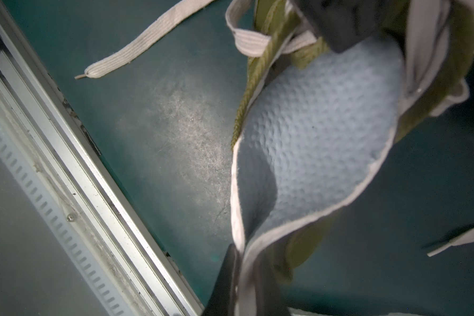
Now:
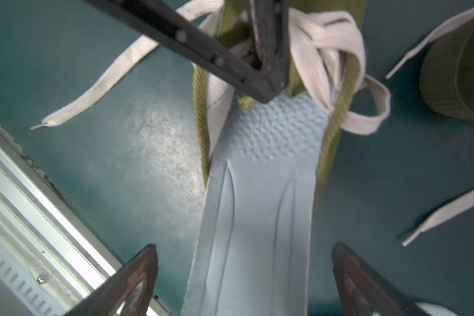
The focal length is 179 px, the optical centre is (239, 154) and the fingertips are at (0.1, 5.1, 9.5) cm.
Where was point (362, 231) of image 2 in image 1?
[384, 233]
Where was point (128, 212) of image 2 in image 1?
[152, 171]
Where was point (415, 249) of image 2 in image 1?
[440, 262]
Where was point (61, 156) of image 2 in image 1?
[97, 108]
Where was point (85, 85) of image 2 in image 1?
[126, 40]
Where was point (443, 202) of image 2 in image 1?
out of view
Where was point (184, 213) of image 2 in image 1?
[204, 182]
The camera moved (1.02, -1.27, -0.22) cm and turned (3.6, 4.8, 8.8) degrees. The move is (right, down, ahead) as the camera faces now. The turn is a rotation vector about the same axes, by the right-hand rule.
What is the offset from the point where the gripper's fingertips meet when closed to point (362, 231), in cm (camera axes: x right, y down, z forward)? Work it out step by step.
In image 1: (384, 233)
Lens distortion: small
Without the rotation = (384, 233) rotated by (-3.6, -4.8, -8.8) degrees = (374, 220)
Parallax in x = 374 - 362 = 12 px
Pixels from centre = 374 - 239 = 135 px
Depth = (focal length * move right - pixels from centre * move ahead) / parallax = (179 * 1.02 - 135 * (-0.22)) / 12 = (182.58 - (-29.7)) / 12 = 212.28 / 12 = 17.7 cm
Right of the camera ~ 12.2 cm
Down from the camera ~ 7.1 cm
From the fingertips = (right, down, depth) - fingertips = (12.2, 7.1, 17.7) - (0.1, 5.1, 9.5) = (12.1, 2.0, 8.2) cm
Would closing now pinch that exact spot? no
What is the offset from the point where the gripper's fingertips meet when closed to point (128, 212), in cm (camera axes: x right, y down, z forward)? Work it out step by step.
In image 1: (152, 171)
Lens distortion: small, but non-square pixels can throw off triangulation
Depth ~ 20.3 cm
Right of the camera ~ -12.6 cm
Down from the camera ~ 6.1 cm
From the fingertips = (right, down, depth) - fingertips = (-12.6, 6.1, 20.3) - (0.1, 5.1, 9.5) = (-12.7, 1.0, 10.8) cm
Would closing now pinch that exact spot? no
